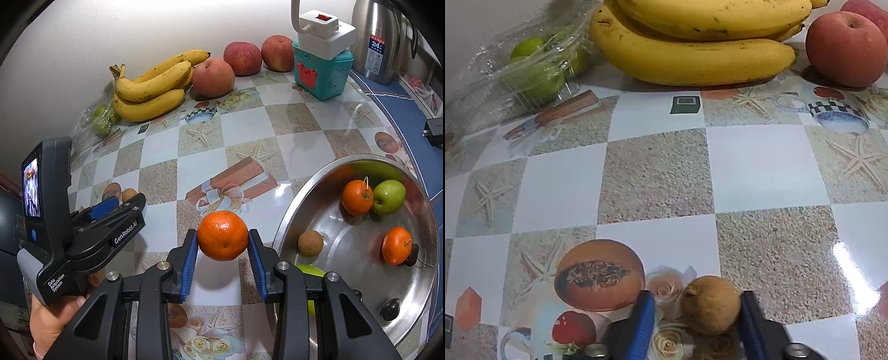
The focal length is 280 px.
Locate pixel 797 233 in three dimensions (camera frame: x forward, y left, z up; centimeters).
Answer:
(13.1, -6.8, -2.6)

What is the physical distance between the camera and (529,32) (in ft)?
0.93

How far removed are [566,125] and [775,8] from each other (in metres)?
0.19

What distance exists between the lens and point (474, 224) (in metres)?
0.17

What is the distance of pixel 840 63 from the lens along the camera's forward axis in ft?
0.57

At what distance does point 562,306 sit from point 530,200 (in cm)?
8.0

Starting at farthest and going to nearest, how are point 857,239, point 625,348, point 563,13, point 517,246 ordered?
point 563,13 → point 517,246 → point 857,239 → point 625,348

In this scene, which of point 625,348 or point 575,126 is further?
point 575,126

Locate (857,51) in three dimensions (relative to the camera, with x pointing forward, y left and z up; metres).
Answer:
(0.161, -0.142, 0.107)

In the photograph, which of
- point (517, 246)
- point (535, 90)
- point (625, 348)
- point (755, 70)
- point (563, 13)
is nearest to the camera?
point (625, 348)

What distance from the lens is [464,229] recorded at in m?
0.17

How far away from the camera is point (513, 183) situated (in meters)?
0.19

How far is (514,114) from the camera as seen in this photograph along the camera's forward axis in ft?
0.82

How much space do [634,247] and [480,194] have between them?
0.15 m

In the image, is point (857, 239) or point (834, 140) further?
point (834, 140)

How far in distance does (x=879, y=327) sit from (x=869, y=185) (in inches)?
3.41

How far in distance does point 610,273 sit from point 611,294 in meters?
0.01

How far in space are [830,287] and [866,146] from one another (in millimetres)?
107

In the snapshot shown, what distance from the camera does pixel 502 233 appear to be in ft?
0.54

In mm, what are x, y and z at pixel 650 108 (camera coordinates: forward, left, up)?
(204, 12, 53)

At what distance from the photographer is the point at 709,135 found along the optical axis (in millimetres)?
177

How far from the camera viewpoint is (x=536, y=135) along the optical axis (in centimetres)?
21.5
